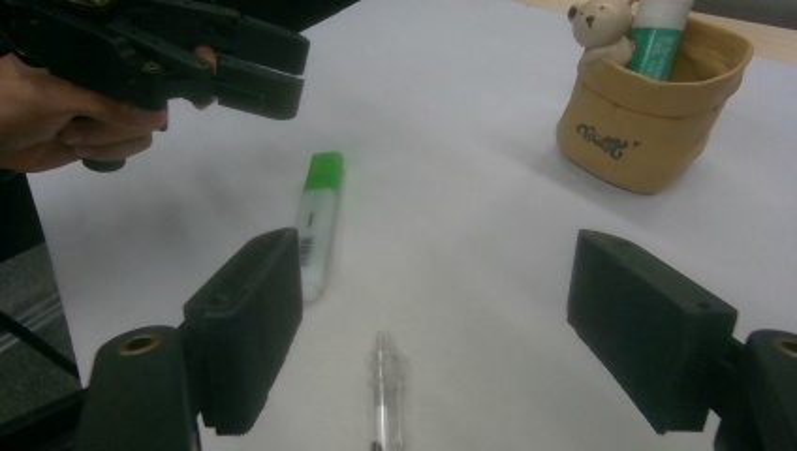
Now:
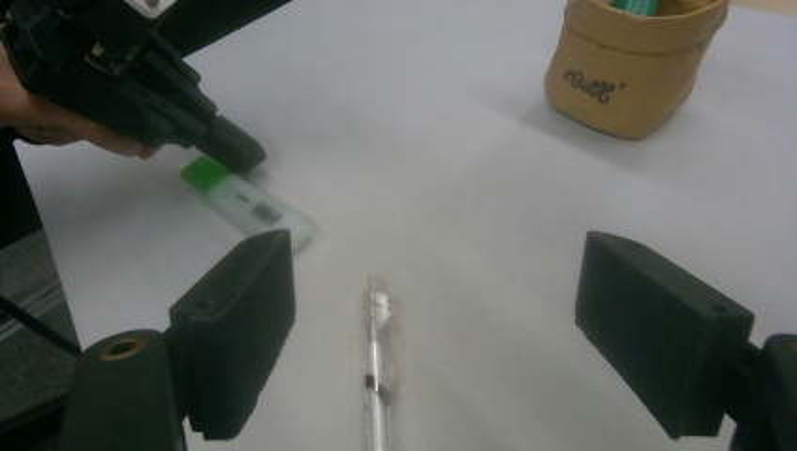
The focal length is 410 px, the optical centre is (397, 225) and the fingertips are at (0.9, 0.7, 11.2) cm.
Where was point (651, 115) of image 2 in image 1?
[663, 173]
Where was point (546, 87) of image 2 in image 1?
[558, 136]
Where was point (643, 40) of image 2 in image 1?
[658, 103]
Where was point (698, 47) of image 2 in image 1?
[713, 111]
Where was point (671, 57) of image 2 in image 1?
[686, 120]
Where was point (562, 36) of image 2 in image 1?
[576, 91]
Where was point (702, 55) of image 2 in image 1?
[715, 118]
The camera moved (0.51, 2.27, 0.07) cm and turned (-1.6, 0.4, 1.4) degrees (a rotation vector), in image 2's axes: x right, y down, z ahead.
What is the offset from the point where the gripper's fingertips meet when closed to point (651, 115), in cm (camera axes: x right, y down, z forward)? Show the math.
Match in image 1: (663, 173)
Lens distortion: small
Without the rotation = (663, 173) rotated by (1.6, -0.4, -1.4) degrees = (659, 155)
Parallax in y = 155 - 115 = 40 px
Pixels from centre = 155 - 225 = -70 px
Depth = (focal length * move down - pixels from centre * move ahead) / parallax = (410 * 2.27 - (-70) * 0.07) / 40 = (930.7 - (-4.9)) / 40 = 935.6 / 40 = 23.4 cm
Right of the camera: about 14.6 cm
Down from the camera: about -6.4 cm
From the fingertips = (right, down, depth) - fingertips = (14.6, -6.4, 23.4) - (0.9, 0.7, 11.2) = (13.7, -7.1, 12.2) cm
Between the fingers? no
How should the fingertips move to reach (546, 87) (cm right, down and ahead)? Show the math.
Match in image 1: (558, 136)
Lens distortion: small
Without the rotation = (558, 136) rotated by (1.6, -0.4, -1.4) degrees = (553, 120)
Parallax in y = 120 - 87 = 33 px
Pixels from centre = 120 - 225 = -105 px
Depth = (focal length * move down - pixels from centre * move ahead) / parallax = (410 * 2.27 - (-105) * 0.07) / 33 = (930.7 - (-7.35)) / 33 = 938.05 / 33 = 28.4 cm
Right of the camera = (x - centre x) * depth / focal length = (546 - 397) * 28.4 / 410 = 10.3 cm
Down from the camera = (y - centre y) * depth / focal length = (87 - 225) * 28.4 / 410 = -9.6 cm
From the fingertips = (right, down, depth) - fingertips = (10.3, -9.6, 28.4) - (0.9, 0.7, 11.2) = (9.4, -10.3, 17.2) cm
Between the fingers? no
